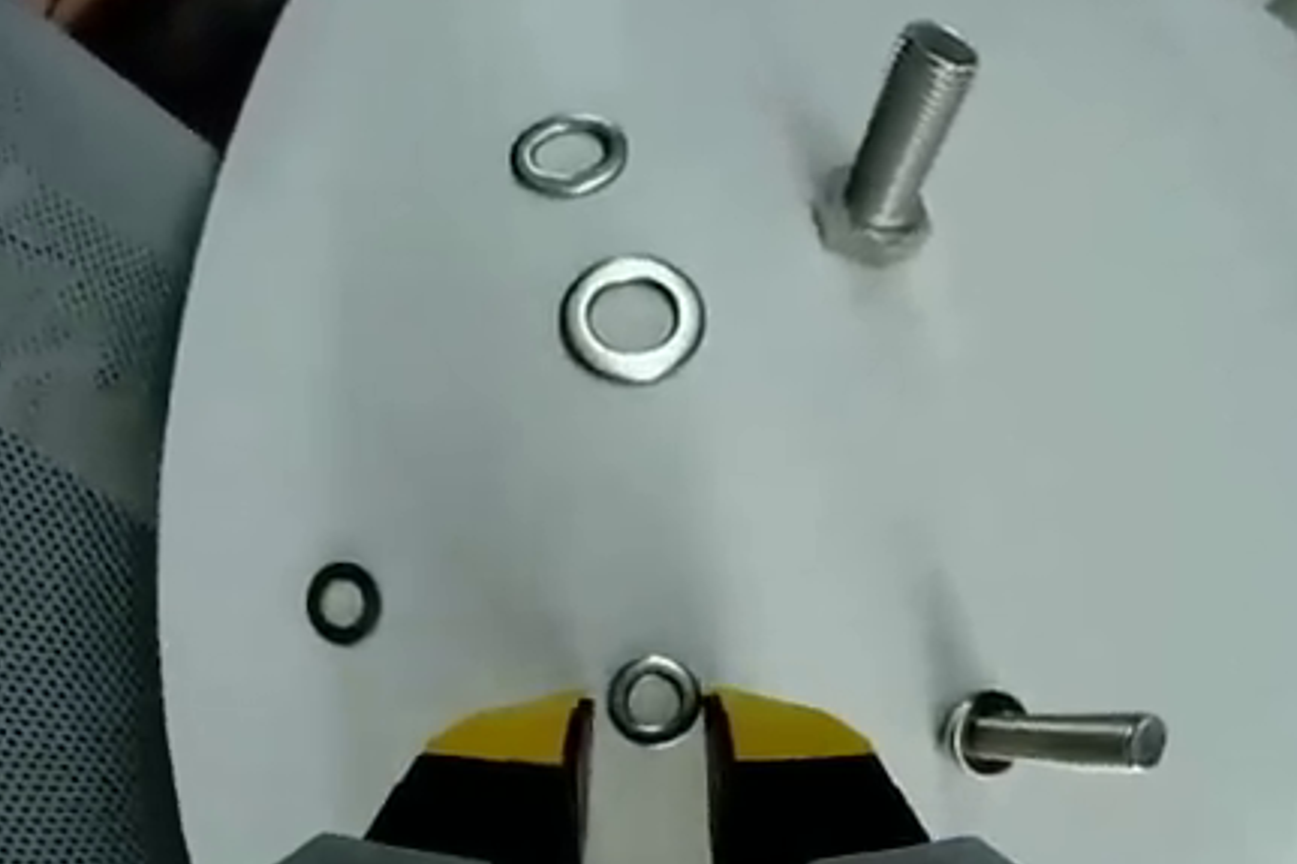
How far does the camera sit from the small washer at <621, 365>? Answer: 156 mm
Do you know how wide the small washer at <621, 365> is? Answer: 36 mm
